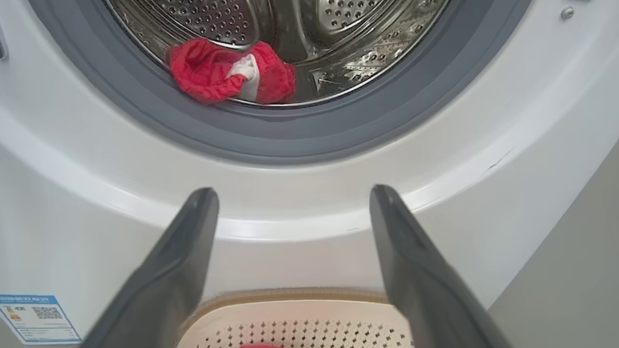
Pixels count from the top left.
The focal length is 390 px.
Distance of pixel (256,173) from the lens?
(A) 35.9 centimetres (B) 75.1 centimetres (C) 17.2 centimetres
A
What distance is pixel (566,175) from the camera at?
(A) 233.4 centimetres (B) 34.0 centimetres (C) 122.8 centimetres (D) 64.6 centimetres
B
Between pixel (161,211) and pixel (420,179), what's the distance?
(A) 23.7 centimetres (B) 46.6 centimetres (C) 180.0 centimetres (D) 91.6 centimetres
A
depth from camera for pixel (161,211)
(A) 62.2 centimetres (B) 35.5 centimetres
B
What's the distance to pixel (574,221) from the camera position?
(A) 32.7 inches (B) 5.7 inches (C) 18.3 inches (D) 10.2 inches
A
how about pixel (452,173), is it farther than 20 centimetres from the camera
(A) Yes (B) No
A
